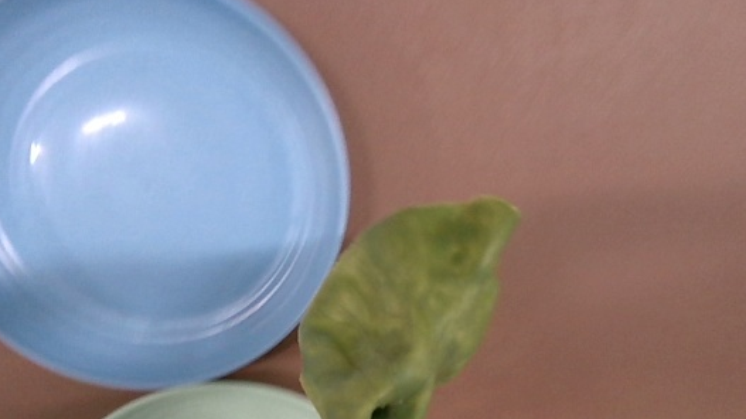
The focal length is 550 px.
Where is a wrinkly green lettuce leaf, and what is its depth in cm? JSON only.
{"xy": [399, 316], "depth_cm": 14.0}
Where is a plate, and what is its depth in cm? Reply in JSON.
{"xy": [140, 179], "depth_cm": 27.3}
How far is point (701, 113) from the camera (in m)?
0.292
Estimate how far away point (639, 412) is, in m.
0.324
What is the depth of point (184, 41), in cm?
26.0
